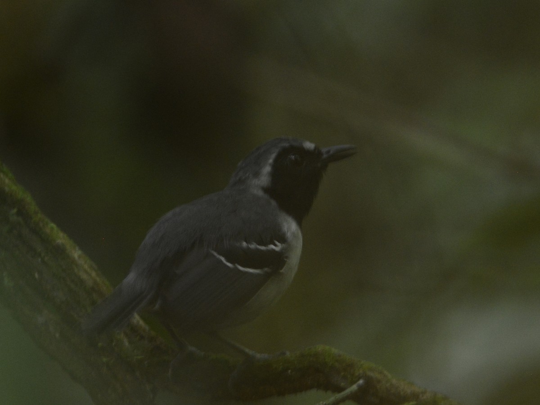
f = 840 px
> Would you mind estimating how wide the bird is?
4.5cm.
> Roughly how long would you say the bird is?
11.2cm.
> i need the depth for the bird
28.7cm.
